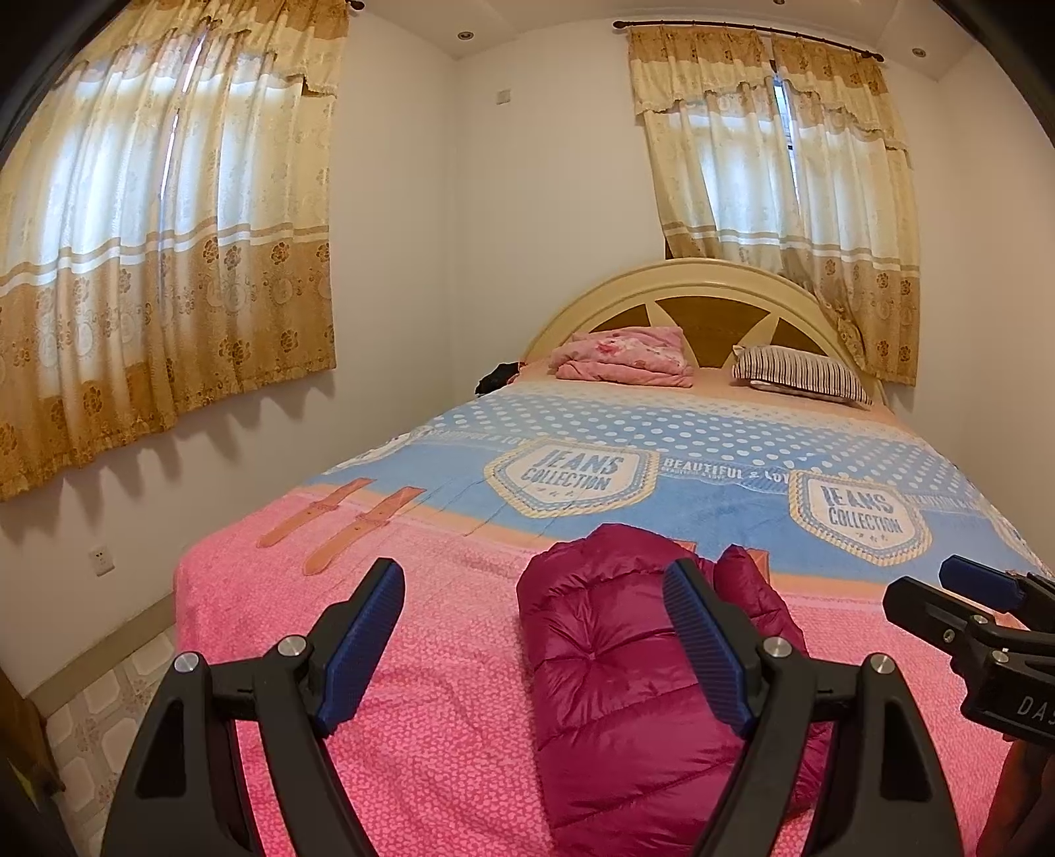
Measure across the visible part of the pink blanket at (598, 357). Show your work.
Actual size ≈ 55.1 cm
Opposite edges: (550, 357), (685, 357)
Size in pixels = 685 - 550 = 135 px
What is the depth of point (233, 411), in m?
1.158
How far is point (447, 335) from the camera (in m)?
2.281
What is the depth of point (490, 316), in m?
2.208
